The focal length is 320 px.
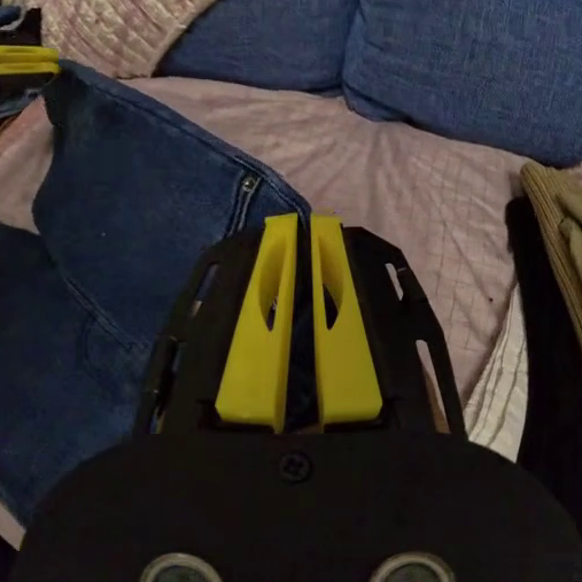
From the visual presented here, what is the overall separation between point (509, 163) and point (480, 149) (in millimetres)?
70

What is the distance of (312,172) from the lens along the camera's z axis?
1.879ft

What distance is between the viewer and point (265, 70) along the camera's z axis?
2.198ft

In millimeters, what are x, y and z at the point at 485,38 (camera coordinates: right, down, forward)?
(346, -434, 382)

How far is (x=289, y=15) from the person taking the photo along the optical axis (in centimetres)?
54.0

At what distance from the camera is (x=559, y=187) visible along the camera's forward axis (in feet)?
1.255

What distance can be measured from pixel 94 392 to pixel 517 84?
2.755ft

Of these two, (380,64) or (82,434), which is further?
(380,64)

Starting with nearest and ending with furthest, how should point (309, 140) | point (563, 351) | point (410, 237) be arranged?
point (563, 351) → point (410, 237) → point (309, 140)

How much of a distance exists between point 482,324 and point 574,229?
192mm

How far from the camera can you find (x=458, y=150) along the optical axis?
0.576 meters

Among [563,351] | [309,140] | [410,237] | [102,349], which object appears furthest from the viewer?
[309,140]

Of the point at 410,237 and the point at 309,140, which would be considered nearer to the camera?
the point at 410,237

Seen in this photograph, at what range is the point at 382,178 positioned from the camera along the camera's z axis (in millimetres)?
551

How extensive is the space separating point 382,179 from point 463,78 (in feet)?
0.842

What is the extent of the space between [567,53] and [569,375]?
546 mm

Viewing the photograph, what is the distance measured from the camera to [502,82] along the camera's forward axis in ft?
1.375

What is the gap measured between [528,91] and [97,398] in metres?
0.851

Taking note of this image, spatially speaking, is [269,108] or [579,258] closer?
[579,258]

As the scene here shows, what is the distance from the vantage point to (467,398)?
353 millimetres

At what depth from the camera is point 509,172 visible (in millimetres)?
537

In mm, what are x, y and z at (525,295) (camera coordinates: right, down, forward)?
(342, 22, 399)

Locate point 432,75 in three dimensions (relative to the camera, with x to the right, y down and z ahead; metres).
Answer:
(0.270, -0.403, 0.480)
